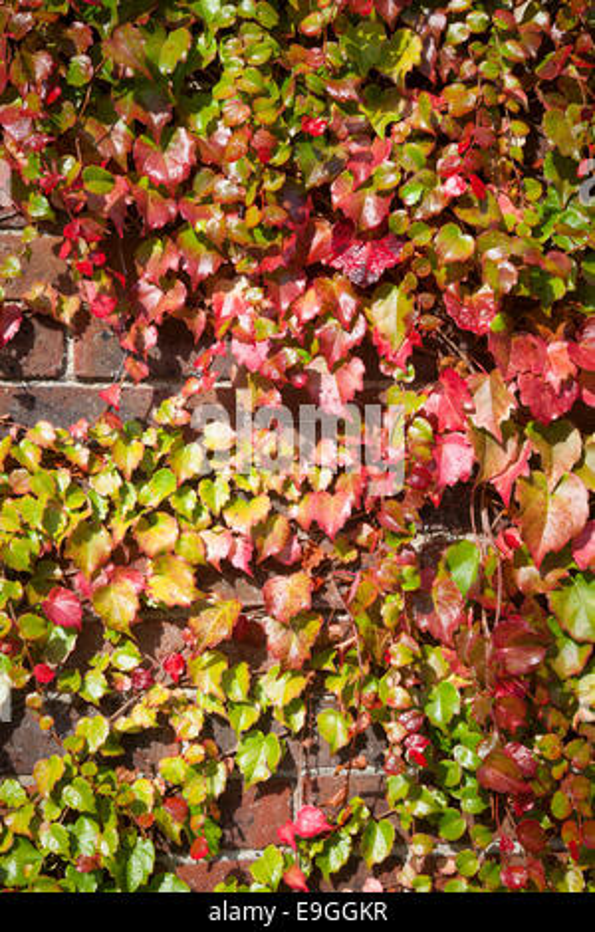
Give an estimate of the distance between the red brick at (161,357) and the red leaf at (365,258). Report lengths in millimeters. 317 millimeters
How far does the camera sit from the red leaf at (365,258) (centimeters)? 135.7 centimeters
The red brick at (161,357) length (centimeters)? 21.5 centimeters
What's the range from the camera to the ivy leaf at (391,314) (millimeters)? 1373 millimeters
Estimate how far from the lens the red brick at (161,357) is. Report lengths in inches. 55.5 inches
